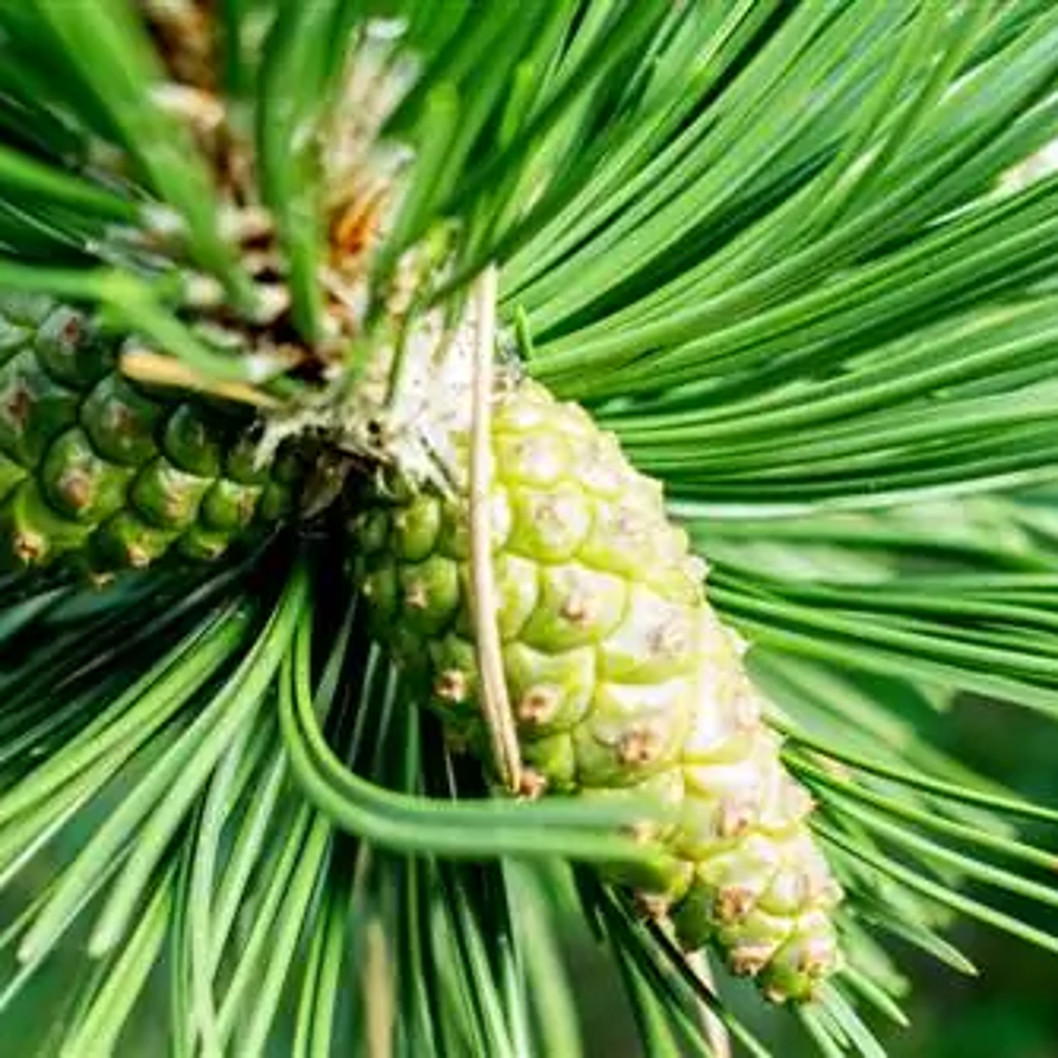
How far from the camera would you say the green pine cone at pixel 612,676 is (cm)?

around 31.1 centimetres

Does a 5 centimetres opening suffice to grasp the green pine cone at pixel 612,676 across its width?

yes

